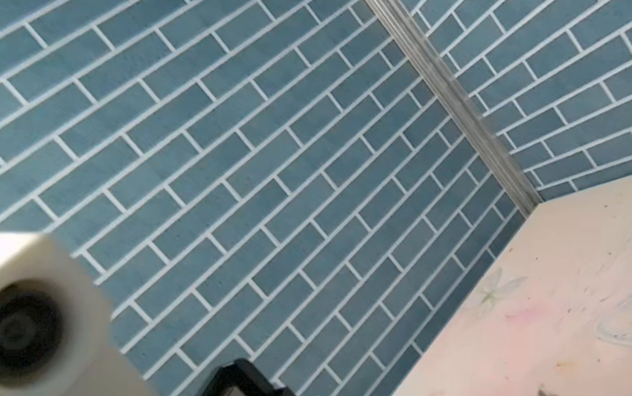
> Tell me if pixel (611, 303) is nearer to the camera than 20 centimetres. Return a boolean.
False
> Tell me if pixel (68, 176) is nearer to the camera than 45 centimetres. Return a boolean.
False
> Tell me if pixel (554, 265) is nearer to the camera than 45 centimetres. Return a boolean.
False
> Tell me if pixel (316, 344) is nearer to the camera than 50 centimetres. Return a boolean.
False
> Tell me if pixel (435, 214) is nearer to the camera than 40 centimetres. Return a boolean.
False
> Tell me if pixel (525, 52) is nearer to the camera than 31 centimetres. Return a boolean.
False
